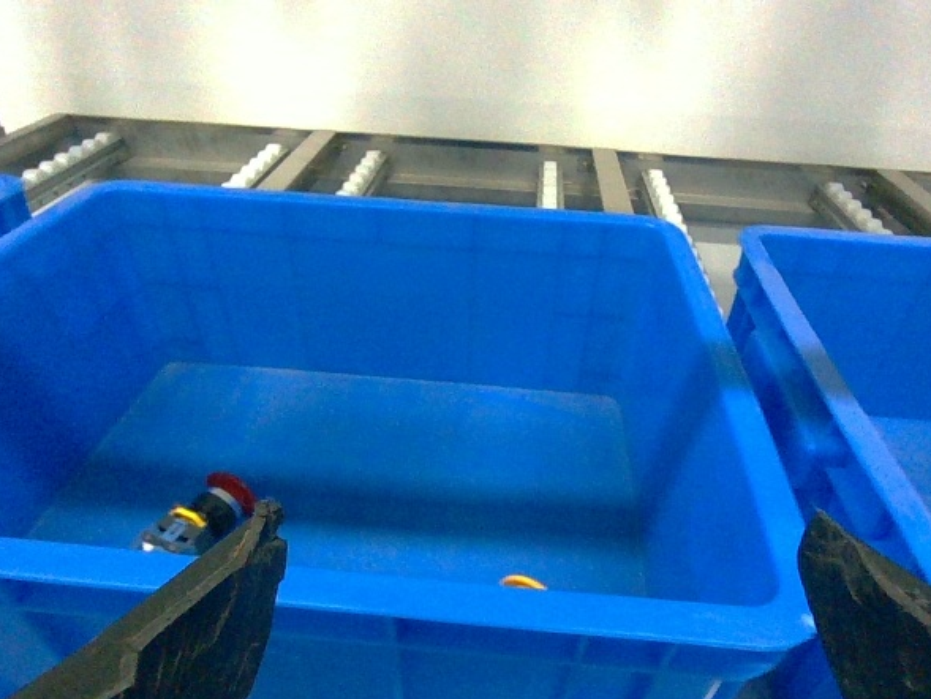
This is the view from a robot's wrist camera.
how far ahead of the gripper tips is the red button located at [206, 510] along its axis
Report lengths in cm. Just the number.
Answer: 22.8
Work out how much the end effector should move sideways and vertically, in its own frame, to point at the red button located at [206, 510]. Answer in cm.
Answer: 18.6 left, then 18.8 down
